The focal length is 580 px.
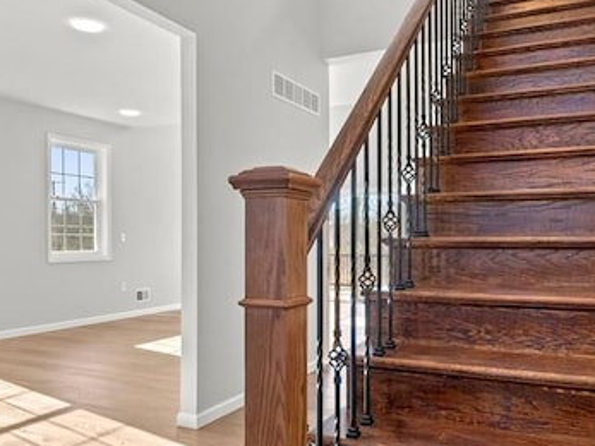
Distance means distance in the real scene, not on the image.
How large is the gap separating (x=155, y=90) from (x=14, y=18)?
1976 mm

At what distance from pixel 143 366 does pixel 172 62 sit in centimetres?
254

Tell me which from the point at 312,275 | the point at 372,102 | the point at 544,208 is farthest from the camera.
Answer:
the point at 312,275

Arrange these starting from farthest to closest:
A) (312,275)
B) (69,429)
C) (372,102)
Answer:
(312,275) > (69,429) > (372,102)

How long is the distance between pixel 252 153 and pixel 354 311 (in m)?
2.31

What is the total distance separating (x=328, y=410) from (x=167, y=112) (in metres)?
5.39

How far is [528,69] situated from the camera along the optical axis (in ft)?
9.18

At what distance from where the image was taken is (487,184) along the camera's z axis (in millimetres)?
2349

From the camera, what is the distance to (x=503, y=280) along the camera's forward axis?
192 cm

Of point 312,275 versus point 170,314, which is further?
point 170,314

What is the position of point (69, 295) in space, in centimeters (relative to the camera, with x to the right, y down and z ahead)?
(-263, 85, 682)

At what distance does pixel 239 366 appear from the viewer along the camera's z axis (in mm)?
3496

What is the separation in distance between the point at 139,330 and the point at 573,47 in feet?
17.1

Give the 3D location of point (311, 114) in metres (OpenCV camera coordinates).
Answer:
(0.11, -0.82, 4.41)

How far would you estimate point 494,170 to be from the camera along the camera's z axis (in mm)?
2340

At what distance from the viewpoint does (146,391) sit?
3863mm

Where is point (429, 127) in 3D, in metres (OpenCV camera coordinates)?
(0.59, -0.42, 2.55)

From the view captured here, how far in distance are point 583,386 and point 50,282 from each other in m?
6.26

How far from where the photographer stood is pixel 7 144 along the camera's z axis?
6.20 metres

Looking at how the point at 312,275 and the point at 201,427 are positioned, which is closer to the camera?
the point at 201,427

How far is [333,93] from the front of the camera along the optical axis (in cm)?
603

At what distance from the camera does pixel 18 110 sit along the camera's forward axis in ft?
20.7

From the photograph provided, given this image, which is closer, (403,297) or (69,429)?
(403,297)
